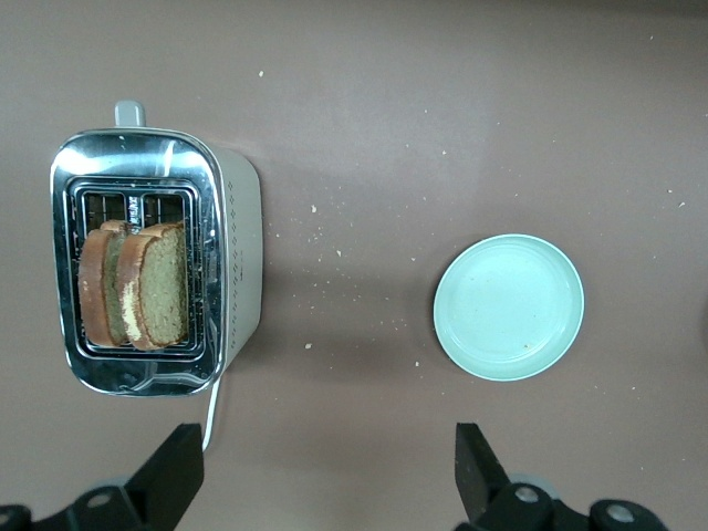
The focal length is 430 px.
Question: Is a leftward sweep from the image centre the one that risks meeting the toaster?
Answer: Yes

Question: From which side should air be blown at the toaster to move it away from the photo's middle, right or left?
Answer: Right

